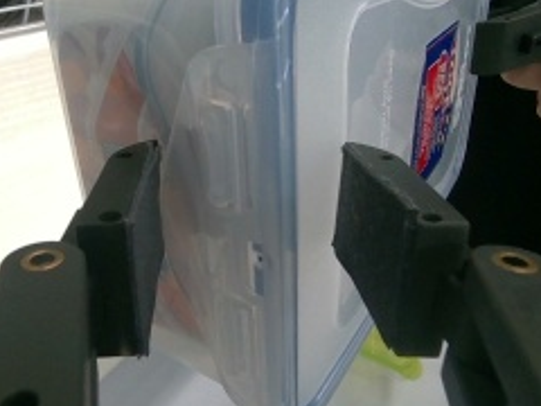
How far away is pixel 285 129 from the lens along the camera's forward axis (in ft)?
0.327

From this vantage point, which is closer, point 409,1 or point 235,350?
point 235,350

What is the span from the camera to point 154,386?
0.377 meters

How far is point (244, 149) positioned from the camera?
0.336ft

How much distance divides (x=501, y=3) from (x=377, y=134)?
0.147 meters

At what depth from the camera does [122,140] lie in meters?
0.134

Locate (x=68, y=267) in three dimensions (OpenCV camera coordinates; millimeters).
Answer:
(-30, 10, 71)

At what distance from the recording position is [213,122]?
103mm

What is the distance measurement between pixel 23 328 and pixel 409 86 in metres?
0.164

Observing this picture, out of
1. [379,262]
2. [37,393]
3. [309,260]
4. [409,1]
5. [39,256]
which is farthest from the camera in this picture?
[409,1]

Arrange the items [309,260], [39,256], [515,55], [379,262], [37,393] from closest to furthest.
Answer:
[37,393] < [39,256] < [379,262] < [309,260] < [515,55]

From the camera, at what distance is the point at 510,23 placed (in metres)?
0.208

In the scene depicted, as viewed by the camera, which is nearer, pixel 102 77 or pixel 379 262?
pixel 379 262

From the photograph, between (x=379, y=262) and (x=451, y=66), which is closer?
(x=379, y=262)

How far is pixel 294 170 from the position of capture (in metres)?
0.105

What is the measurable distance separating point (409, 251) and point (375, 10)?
86 mm

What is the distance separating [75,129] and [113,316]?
8.8 cm

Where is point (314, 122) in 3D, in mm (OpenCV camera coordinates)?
(10, -19, 115)

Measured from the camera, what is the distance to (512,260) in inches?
3.15

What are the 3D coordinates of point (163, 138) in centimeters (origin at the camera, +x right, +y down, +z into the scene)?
(-2.7, -1.6, 11.9)

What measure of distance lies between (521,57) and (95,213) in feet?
0.666

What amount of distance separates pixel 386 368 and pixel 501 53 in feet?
1.214

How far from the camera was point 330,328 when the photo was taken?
163mm
